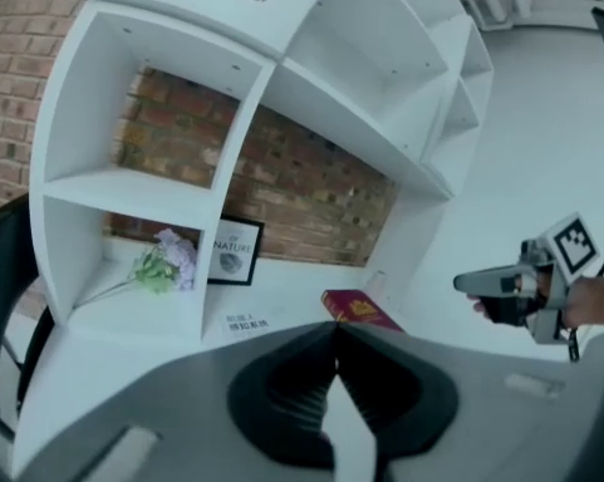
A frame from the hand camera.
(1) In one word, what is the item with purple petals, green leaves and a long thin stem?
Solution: Flower
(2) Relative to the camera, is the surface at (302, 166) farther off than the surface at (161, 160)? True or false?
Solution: True.
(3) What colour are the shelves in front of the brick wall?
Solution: White
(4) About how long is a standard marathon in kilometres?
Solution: A standard marathon is about 42.2 kilometres long.
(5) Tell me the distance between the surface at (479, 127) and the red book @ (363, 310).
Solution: 31.6 inches.
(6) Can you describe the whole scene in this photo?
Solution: A wide, distorted view shows a white shelving unit against a brick wall, with artificial-looking flowers, a framed print and a book on its surfaces. Dark gripper jaws fill the bottom of the view. On the right, a hand holds another gripper device with a black and white square marker on it.
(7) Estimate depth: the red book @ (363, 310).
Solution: 22.3 inches.
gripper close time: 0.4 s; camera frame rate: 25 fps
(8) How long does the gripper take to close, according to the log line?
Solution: The gripper takes 0.4 s to close.
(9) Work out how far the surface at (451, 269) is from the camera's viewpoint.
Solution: 23.1 inches.
